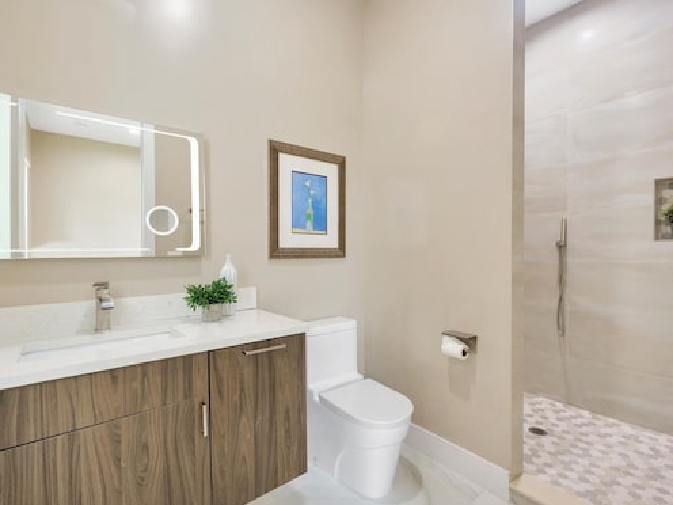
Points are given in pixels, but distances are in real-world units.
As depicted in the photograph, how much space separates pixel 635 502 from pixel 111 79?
3037 millimetres

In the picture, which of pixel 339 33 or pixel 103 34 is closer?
pixel 103 34

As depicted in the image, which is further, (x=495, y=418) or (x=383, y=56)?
(x=383, y=56)

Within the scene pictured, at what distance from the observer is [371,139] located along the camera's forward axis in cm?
244

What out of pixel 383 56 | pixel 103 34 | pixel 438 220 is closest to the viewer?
pixel 103 34

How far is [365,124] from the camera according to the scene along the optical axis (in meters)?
2.48

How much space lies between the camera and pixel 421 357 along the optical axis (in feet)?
6.91

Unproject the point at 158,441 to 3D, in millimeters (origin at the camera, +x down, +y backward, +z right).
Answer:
(634, -1172, -595)

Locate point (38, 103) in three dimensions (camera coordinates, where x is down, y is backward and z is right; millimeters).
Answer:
(-589, -1415, -1181)

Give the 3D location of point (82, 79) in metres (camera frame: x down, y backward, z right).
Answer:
(-0.73, -1.51, -1.08)

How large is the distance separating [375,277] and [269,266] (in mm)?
767

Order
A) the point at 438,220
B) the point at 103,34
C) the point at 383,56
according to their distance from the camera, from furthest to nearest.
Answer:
the point at 383,56
the point at 438,220
the point at 103,34

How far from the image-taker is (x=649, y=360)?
2.15 metres

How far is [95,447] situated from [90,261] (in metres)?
0.79

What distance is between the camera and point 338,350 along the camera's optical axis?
1.99 metres

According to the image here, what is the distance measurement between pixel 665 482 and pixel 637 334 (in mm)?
852

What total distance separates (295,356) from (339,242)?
3.37 feet

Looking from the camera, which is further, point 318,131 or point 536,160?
point 536,160

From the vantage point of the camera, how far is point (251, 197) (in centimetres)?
198

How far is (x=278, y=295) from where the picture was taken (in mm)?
2091

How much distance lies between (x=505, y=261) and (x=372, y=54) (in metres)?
1.70

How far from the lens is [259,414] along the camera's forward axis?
54.8 inches

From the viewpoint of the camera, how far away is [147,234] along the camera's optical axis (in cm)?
165
